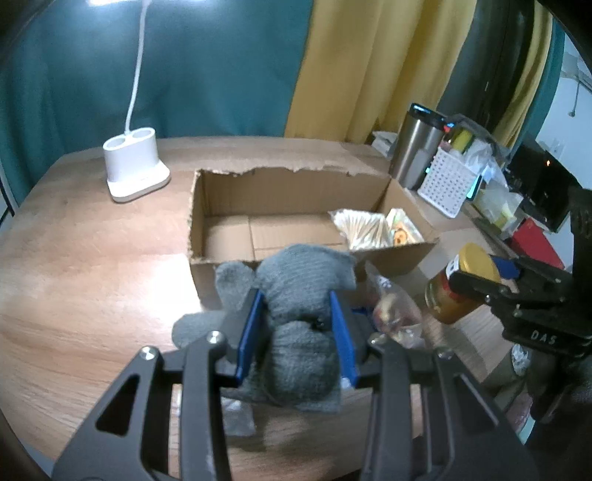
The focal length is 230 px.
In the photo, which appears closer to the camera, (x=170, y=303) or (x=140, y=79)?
(x=170, y=303)

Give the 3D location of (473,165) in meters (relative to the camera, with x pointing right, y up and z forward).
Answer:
(0.341, 0.141, 0.318)

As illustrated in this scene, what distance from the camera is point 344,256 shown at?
0.145 m

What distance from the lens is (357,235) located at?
0.813 feet

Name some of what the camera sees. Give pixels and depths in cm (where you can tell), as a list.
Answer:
- open cardboard box (281, 184): 26.1 cm
- grey knitted cloth (299, 281): 11.9 cm
- clear plastic bag (392, 310)

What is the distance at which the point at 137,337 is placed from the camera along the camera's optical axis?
0.501ft

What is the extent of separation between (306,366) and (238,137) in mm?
497

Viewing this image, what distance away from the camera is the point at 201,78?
343mm

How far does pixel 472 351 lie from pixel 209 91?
0.624 m

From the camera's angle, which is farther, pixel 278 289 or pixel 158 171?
pixel 158 171

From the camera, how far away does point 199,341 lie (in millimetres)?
73

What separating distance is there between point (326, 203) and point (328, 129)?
1.059 feet

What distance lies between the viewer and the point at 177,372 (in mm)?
62

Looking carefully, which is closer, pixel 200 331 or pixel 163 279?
pixel 200 331

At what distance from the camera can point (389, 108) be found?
0.554m

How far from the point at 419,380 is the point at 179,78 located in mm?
534

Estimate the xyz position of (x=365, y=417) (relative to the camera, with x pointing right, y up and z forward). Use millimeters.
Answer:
(60, -152, 143)

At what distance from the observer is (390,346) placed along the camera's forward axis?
0.071m
